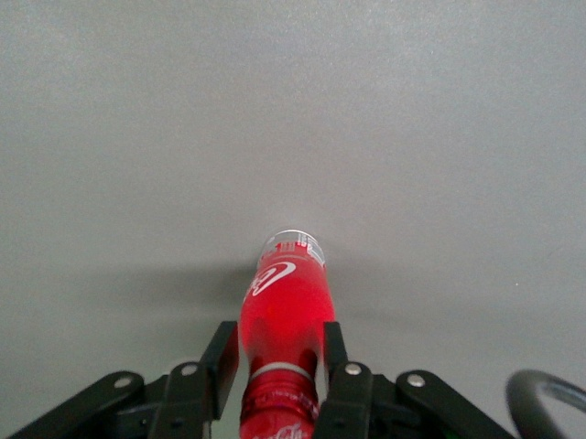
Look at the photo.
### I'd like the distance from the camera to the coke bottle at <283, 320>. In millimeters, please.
156 mm

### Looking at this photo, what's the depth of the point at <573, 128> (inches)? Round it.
11 in

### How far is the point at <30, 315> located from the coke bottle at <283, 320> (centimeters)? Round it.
27 cm

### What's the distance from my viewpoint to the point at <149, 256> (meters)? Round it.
0.29 m

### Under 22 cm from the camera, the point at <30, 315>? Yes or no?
no

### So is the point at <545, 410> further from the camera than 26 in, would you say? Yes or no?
no

